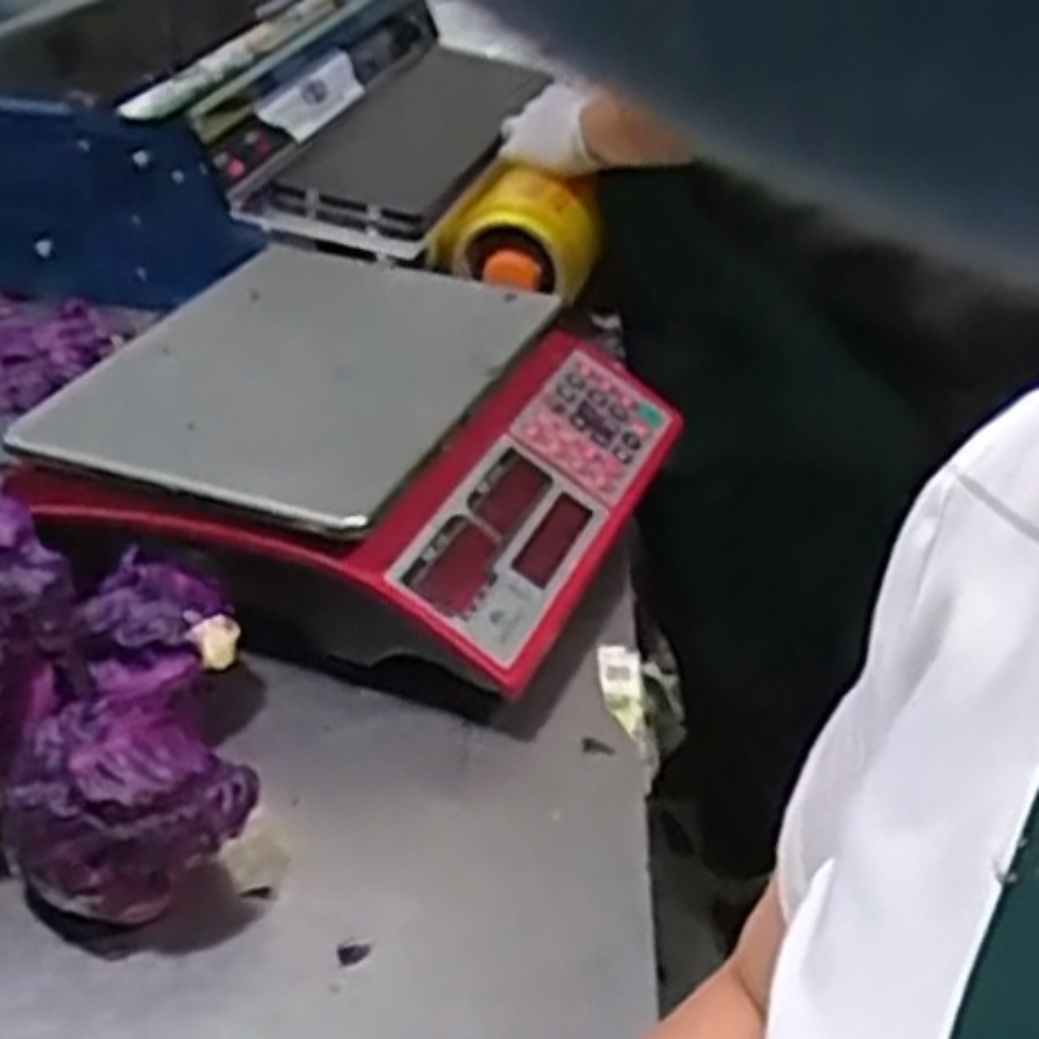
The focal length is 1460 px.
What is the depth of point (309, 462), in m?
0.81
